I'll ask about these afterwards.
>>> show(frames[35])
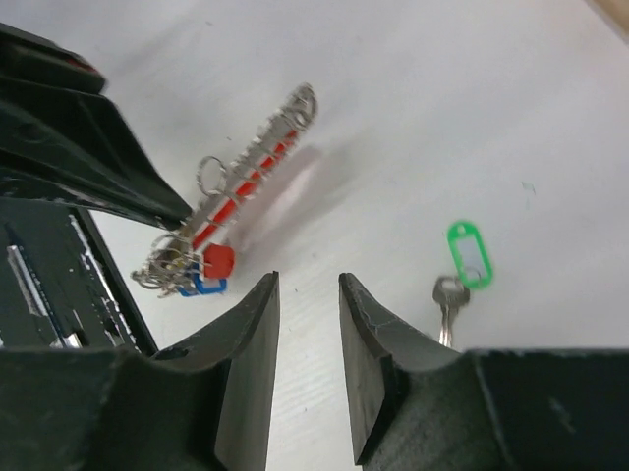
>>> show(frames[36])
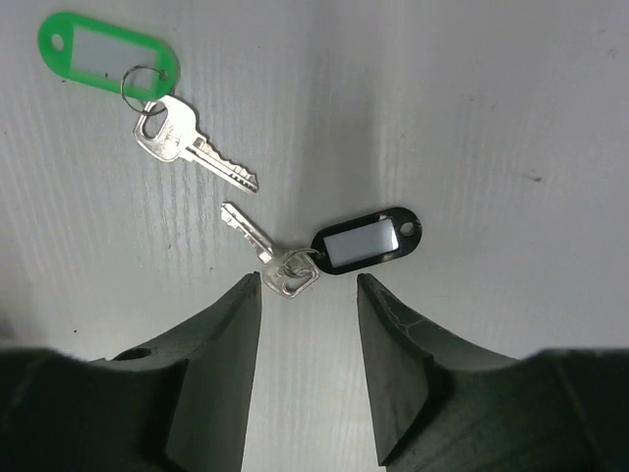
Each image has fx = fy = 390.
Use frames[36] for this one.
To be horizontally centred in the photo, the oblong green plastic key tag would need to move right.
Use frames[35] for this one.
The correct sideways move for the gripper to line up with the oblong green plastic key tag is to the right.
